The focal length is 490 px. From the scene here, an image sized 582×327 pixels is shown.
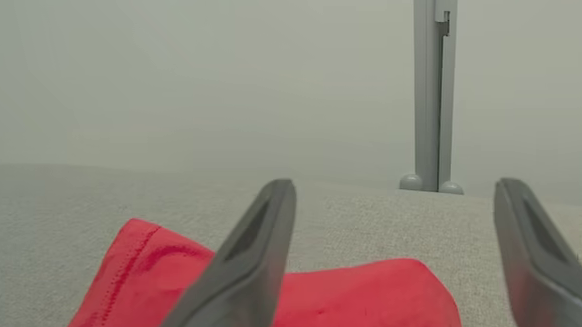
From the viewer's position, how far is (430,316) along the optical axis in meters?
0.222

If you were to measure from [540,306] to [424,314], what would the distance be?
15.6 cm

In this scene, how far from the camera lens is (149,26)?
2.881 ft

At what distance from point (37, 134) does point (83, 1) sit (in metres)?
0.312

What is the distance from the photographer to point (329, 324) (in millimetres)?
219

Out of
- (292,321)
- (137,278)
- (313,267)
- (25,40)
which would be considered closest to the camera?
(292,321)

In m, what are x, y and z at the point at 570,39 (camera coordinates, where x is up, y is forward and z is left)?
(0.162, 0.586, -0.360)

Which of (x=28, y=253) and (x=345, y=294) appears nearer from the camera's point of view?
(x=345, y=294)

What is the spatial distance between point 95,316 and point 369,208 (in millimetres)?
228

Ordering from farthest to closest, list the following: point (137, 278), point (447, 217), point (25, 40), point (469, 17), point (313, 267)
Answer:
point (25, 40) > point (469, 17) > point (447, 217) > point (313, 267) > point (137, 278)

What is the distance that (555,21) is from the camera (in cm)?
58.7

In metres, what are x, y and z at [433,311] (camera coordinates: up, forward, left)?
(-0.070, 0.226, -0.066)

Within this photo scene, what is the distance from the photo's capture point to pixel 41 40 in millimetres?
985

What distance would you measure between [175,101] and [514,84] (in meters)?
0.572

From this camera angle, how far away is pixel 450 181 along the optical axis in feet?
2.415

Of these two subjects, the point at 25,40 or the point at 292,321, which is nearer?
the point at 292,321

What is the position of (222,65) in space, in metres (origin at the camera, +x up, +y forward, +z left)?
(0.162, 0.846, 0.110)

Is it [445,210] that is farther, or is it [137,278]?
[445,210]

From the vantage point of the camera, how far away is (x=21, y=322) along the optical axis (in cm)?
33.4

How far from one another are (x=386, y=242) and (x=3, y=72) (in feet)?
3.124

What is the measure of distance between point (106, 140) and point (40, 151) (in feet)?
0.579

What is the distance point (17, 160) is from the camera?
1.129 metres

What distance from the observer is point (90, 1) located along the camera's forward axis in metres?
0.907
